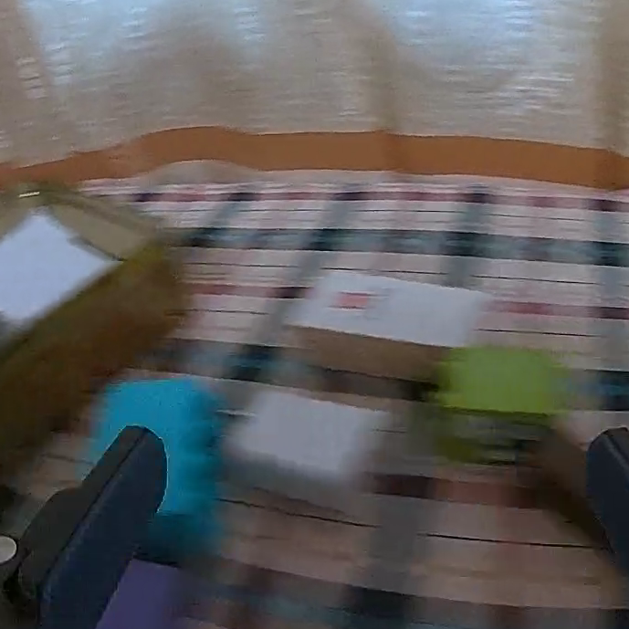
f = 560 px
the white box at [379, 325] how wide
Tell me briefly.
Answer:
The estimated width of the white box at [379, 325] is 4.4 centimetres.
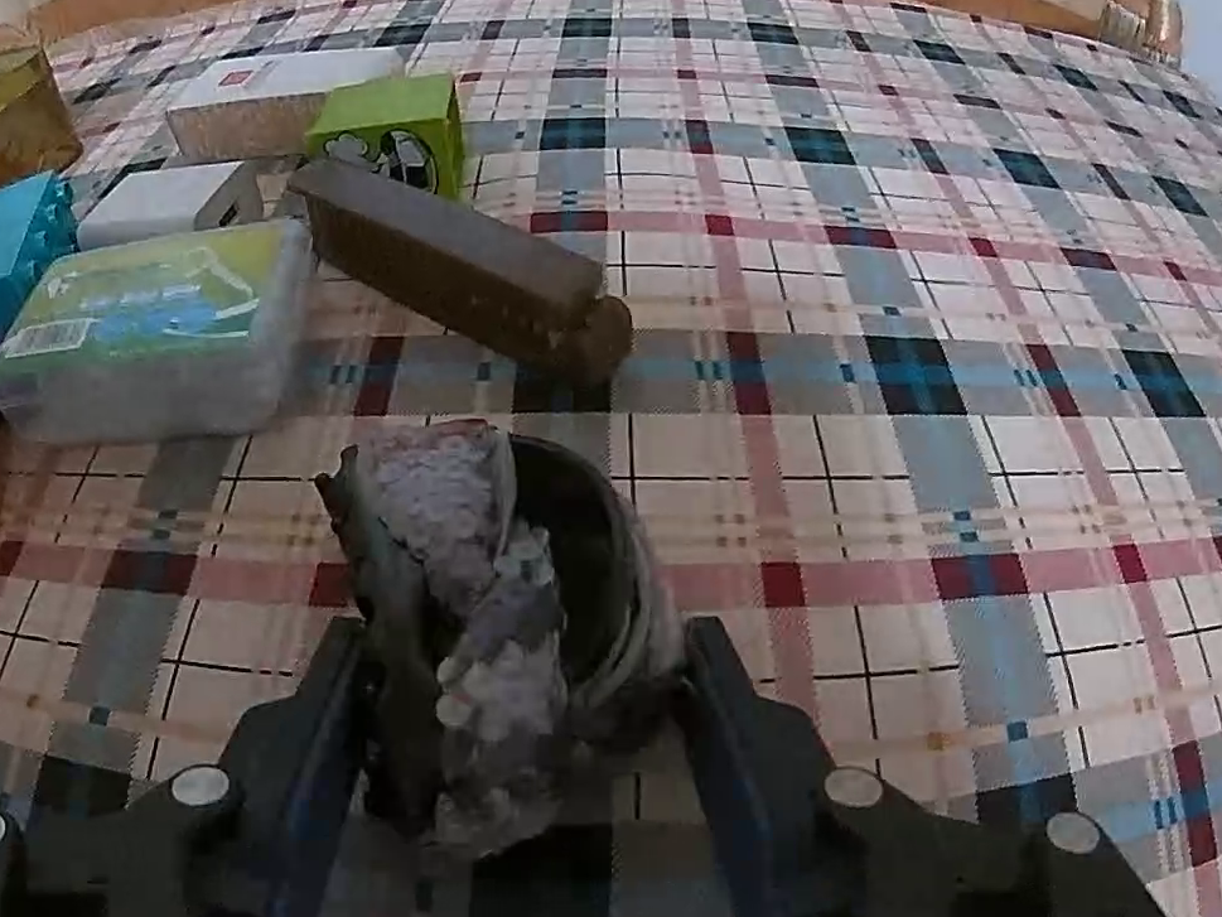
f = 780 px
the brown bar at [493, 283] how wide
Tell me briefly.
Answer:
The estimated width of the brown bar at [493, 283] is 2.8 centimetres.
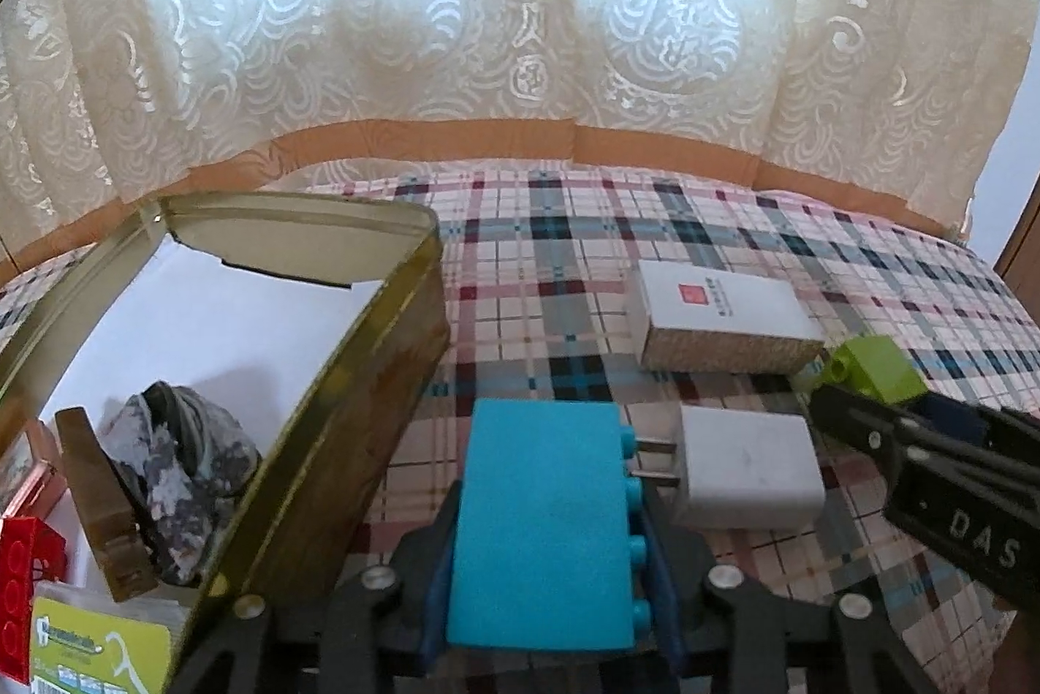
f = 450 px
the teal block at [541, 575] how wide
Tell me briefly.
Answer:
The estimated width of the teal block at [541, 575] is 3.8 centimetres.
